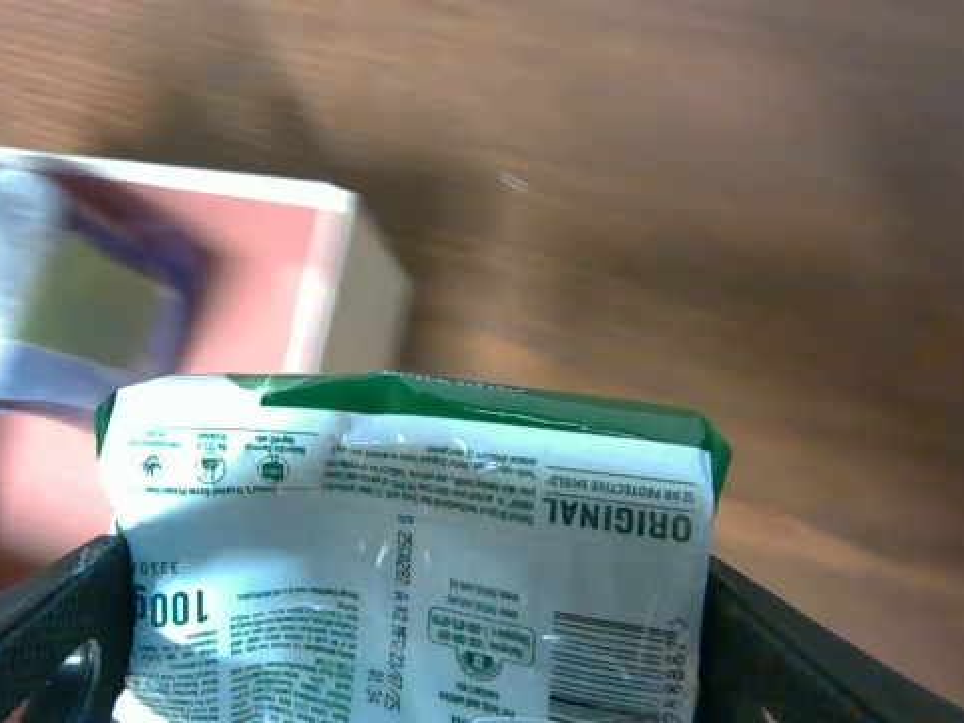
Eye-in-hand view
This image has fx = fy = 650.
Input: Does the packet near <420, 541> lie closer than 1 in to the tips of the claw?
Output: Yes.
